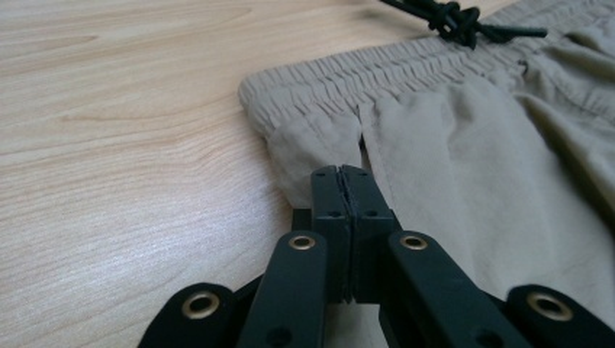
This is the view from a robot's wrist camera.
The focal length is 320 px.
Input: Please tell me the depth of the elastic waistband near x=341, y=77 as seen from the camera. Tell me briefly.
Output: About 0.186 m from the camera.
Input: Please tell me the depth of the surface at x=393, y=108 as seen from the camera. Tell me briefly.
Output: About 0.182 m from the camera.
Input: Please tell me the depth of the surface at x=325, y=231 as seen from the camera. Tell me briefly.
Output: About 0.082 m from the camera.
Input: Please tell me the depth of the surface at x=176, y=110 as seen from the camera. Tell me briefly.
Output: About 0.168 m from the camera.
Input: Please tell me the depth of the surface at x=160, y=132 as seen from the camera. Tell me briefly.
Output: About 0.160 m from the camera.
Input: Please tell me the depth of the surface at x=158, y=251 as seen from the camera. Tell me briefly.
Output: About 0.131 m from the camera.
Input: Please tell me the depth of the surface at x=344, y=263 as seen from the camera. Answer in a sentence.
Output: I'd estimate 0.083 m.
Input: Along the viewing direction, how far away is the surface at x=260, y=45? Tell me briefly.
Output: Maybe 0.203 m.
